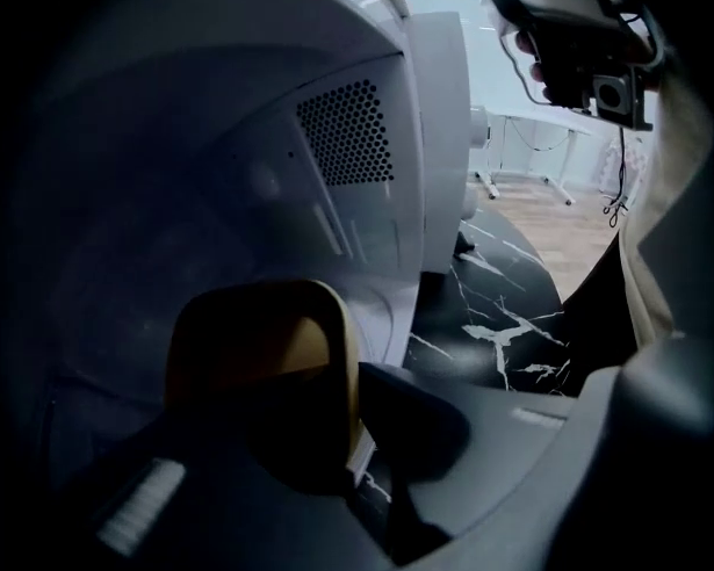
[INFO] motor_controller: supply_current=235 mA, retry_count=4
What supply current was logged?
235 mA
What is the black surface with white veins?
It is a marble-patterned tabletop.
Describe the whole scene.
The camera looks into the dark inside of a microwave-like appliance, where a yellowish container sits near the gripper. The appliance stands on a black marble-patterned table. Beyond it is a bright room with a wooden floor and white table legs, and a hand holding a device is at the upper right.
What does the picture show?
A wide-angle view shows a gripper with a yellowish container inside a microwave-like appliance on a black marble-patterned table.
Can you tell how far the perforated cavity wall at (345, 130) is from the camera (cm)? Use a full sentence.
The photo places the perforated cavity wall at (345, 130) at a depth of 8.2 centimetres.
